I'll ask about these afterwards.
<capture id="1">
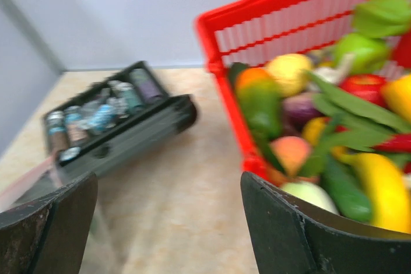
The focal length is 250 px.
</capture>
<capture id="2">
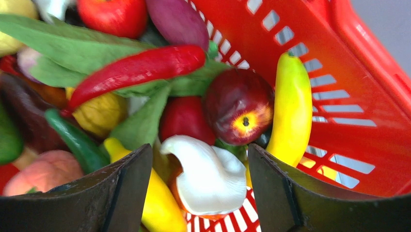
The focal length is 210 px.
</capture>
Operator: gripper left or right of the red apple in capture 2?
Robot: Right.
